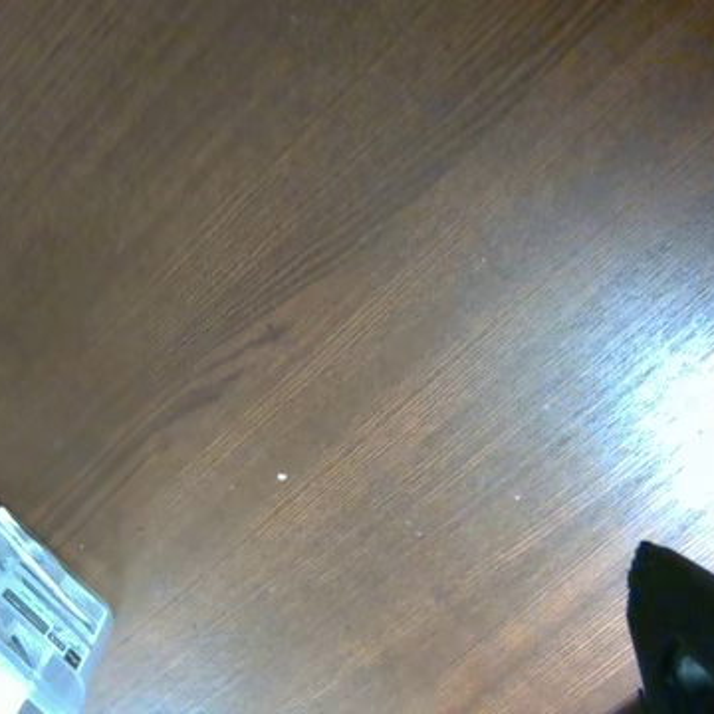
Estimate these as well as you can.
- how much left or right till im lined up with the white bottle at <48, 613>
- left: 13 cm
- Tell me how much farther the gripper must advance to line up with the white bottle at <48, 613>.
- 19 cm
